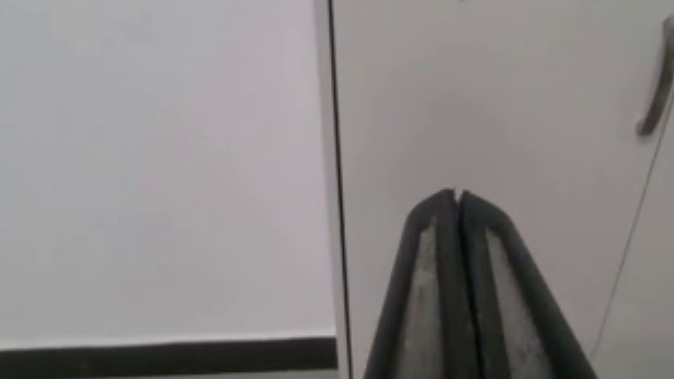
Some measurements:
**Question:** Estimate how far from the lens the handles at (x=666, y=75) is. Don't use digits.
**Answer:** nineteen inches

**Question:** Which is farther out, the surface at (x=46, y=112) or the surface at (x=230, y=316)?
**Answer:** the surface at (x=230, y=316)

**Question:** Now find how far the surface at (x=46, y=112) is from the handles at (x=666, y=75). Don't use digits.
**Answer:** twenty-five inches

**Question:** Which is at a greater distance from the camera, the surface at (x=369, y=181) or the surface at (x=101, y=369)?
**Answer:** the surface at (x=101, y=369)

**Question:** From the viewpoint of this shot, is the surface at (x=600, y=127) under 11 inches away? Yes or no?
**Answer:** no

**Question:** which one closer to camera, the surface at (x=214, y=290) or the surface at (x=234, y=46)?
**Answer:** the surface at (x=234, y=46)

